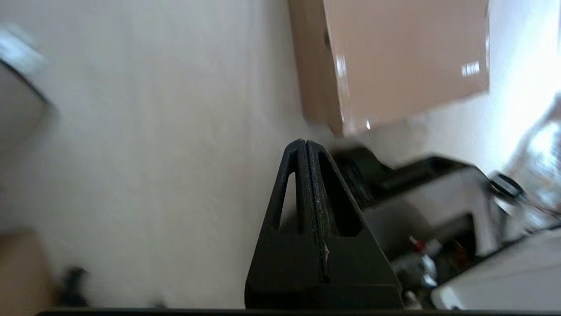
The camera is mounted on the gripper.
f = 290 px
viewer distance to the shoebox at <394, 61> - 47.6cm
the spot at pixel <283, 91> depth from viewpoint - 59.5cm
sensor-to-spot at pixel <236, 66> distance - 55.0cm
the spot at pixel <158, 154> observed depth - 55.6cm
measured depth of the spot at pixel <390, 130> - 72.7cm
range the shoebox at <394, 61> to the spot at pixel <164, 141> - 44.2cm
